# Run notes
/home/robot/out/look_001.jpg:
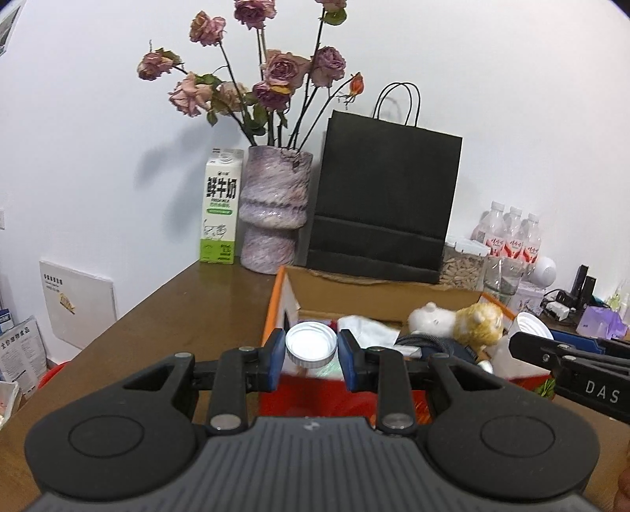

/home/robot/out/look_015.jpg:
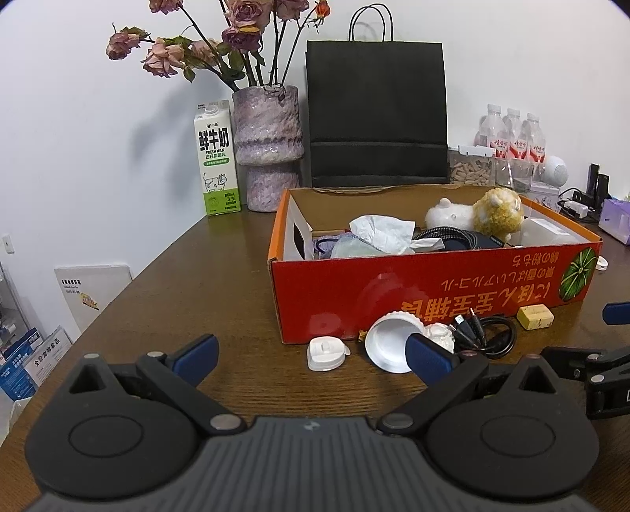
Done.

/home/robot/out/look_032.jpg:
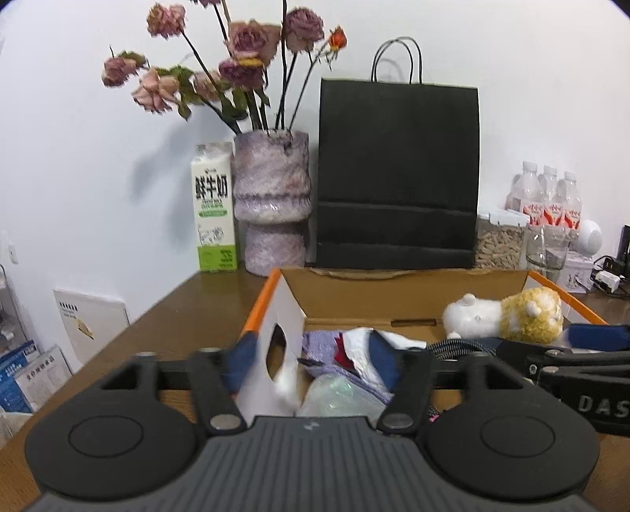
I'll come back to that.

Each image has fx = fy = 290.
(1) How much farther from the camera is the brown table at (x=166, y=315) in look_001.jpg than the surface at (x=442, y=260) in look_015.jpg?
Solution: 182 mm
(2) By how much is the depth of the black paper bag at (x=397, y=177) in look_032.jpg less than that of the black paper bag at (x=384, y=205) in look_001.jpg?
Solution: 102 mm
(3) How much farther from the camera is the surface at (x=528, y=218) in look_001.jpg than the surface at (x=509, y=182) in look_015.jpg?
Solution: 105 mm
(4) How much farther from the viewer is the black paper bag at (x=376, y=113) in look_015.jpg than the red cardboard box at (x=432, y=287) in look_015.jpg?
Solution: approx. 276 mm
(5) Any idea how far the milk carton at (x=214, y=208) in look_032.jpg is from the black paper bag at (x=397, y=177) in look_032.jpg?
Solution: approx. 316 mm
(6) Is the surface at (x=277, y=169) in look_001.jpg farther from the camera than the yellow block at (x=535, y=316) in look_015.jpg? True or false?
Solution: true
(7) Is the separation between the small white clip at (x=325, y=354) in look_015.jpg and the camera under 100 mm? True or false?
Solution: false
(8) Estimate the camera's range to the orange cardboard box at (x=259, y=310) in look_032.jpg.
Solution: approx. 234 mm
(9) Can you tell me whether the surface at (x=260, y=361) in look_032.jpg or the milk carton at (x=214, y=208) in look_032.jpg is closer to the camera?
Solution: the surface at (x=260, y=361) in look_032.jpg
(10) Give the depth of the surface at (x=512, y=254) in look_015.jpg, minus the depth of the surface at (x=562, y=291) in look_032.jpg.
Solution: -60 mm
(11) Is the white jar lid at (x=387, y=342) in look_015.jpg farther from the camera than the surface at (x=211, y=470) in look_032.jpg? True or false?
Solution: true
